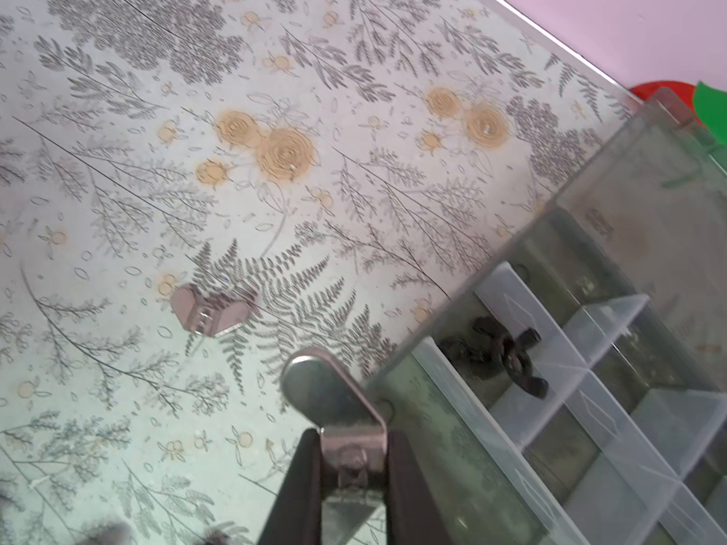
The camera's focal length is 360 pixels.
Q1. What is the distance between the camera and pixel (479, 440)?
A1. ~10.0 in

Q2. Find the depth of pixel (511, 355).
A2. ~9.3 in

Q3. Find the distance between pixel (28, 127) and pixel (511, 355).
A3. ~14.4 in

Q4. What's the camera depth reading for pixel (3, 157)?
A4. ~9.6 in

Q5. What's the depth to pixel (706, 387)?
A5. ~9.5 in

